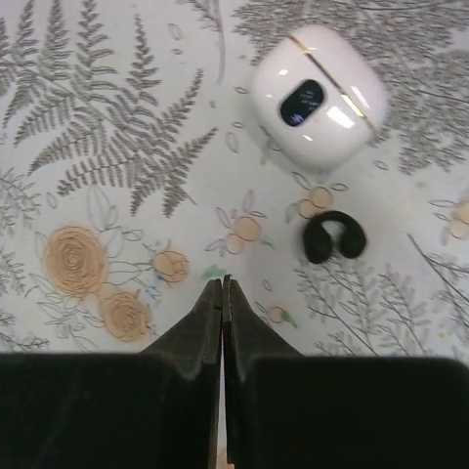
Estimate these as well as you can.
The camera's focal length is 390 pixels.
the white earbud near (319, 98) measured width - 4.4 cm
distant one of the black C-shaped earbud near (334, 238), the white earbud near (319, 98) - the black C-shaped earbud
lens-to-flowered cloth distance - 10.2 cm
